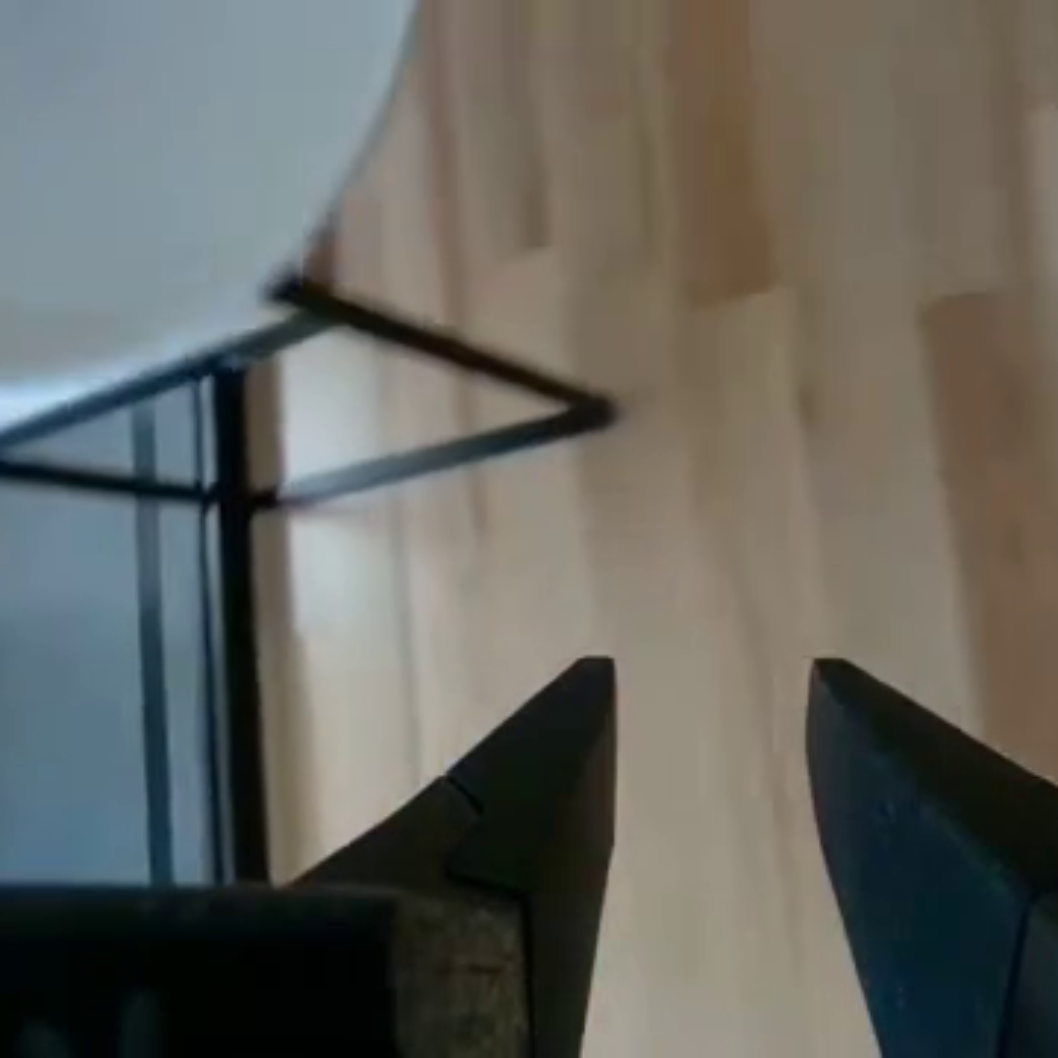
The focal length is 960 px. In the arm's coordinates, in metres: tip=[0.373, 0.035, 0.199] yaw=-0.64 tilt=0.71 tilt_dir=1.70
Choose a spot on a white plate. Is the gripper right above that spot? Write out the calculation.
White plate: pixel (16, 180)
Where the gripper would land: (1032, 680)
Error right in the image ≈ -0.154 m
Error up in the image ≈ 0.105 m
Image right, in the arm's axes = (cos(yaw), sin(yaw)) = (cos(-0.64), sin(-0.64)) = (0.802, -0.597)
Image up, in the arm's axes = (-sin(yaw), cos(yaw)) = (0.597, 0.802)
Move = error right * image right + error up * image up = -0.154 * (0.802, -0.597) + 0.105 * (0.597, 0.802) = (-0.061, 0.176) m
Goal = tip + move = (0.373, 0.035) + (-0.061, 0.176) = (0.312, 0.211) m
Distance to move = sqrt((-0.061)^2 + 0.176^2) = 0.186 m
Lined up (within 0.02 m)? 0.186 >= 0.02, so no
